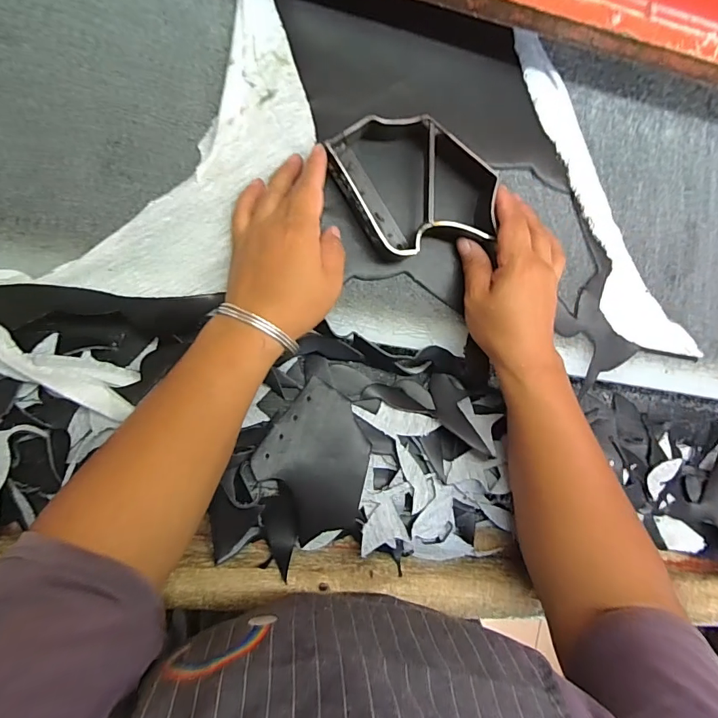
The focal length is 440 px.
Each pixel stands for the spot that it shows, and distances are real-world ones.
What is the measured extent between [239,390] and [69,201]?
20.4 centimetres

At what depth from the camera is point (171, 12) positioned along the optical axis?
1.135 ft

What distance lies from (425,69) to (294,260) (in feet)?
0.724

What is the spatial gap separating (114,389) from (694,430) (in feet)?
1.874

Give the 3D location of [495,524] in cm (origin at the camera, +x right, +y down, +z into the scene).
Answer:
(12.9, 15.6, 41.5)

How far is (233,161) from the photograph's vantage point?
346mm

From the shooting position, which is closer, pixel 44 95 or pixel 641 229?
pixel 44 95

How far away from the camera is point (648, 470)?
1.442 ft

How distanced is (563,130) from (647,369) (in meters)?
0.239

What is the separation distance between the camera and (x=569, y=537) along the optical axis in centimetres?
32.7

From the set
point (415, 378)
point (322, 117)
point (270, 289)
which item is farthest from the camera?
point (415, 378)

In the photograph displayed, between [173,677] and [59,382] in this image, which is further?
[59,382]

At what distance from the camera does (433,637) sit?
0.257 metres

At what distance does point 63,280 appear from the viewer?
0.338 meters

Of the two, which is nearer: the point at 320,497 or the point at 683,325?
the point at 320,497

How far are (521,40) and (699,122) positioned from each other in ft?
0.652

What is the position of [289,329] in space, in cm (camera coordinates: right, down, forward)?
(-5.0, -2.1, 31.4)

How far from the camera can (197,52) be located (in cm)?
35.0

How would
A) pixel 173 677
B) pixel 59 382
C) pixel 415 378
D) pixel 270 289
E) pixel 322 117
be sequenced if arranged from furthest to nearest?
pixel 415 378 → pixel 322 117 → pixel 59 382 → pixel 270 289 → pixel 173 677

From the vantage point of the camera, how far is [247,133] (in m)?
0.349

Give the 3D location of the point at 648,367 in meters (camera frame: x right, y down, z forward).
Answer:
(0.282, 0.009, 0.428)

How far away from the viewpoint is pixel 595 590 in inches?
12.40

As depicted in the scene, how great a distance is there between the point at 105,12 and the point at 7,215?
0.174 metres
